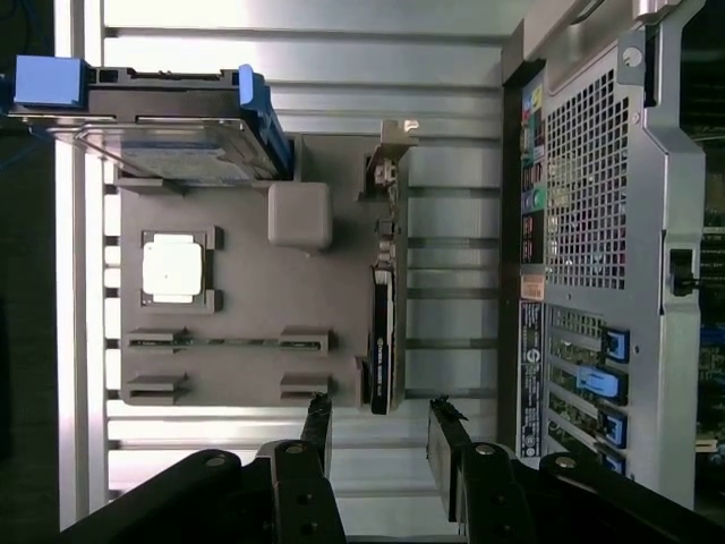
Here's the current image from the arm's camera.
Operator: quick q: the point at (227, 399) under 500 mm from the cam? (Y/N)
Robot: Y
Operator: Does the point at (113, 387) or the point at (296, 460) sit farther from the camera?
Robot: point at (113, 387)
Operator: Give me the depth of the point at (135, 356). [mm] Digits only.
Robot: 336
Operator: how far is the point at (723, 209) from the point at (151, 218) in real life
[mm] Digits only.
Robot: 435
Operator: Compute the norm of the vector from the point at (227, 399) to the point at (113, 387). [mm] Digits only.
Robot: 90
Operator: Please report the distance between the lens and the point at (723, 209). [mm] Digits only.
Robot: 336
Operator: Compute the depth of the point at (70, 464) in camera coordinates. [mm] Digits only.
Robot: 345
